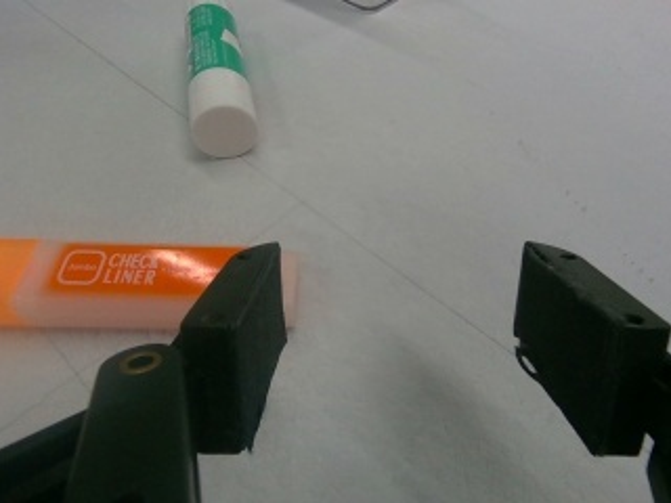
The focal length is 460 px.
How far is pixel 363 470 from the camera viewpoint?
120 millimetres

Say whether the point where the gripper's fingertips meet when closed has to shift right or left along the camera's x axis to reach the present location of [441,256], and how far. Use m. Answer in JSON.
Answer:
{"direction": "right", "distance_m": 0.022}

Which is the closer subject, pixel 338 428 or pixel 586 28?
pixel 338 428

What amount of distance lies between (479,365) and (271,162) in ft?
0.37

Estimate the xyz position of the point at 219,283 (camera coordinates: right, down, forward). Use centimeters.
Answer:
(-2.1, 0.6, 8.2)

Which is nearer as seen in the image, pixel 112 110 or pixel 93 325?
pixel 93 325

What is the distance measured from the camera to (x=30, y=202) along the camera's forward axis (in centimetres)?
18.0

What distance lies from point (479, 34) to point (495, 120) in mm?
74

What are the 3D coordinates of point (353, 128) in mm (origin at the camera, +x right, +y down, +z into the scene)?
(8, -54, 200)

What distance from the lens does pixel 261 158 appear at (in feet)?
0.62

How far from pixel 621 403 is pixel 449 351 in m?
0.07

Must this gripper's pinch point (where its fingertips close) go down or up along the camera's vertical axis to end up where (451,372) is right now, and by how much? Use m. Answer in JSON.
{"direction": "down", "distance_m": 0.030}

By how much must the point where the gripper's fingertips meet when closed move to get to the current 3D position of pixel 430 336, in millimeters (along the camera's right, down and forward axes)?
(15, 20, 30)

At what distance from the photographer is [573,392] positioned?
0.250ft

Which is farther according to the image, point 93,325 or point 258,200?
point 258,200

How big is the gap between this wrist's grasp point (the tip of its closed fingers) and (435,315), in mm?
41

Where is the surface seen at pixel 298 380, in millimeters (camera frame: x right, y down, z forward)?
(-11, 38, 135)

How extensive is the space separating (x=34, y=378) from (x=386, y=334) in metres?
0.10

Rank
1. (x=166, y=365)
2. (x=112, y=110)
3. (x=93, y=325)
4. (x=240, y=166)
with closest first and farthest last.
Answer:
(x=166, y=365), (x=93, y=325), (x=240, y=166), (x=112, y=110)

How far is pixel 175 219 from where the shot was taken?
17.2 cm

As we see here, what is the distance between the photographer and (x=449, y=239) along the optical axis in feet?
0.54

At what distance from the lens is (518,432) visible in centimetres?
12.4

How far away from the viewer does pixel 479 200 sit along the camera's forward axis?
0.17 metres

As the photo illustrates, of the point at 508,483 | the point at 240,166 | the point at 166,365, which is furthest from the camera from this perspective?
the point at 240,166

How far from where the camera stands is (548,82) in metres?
0.22

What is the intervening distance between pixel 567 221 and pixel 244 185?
124 mm
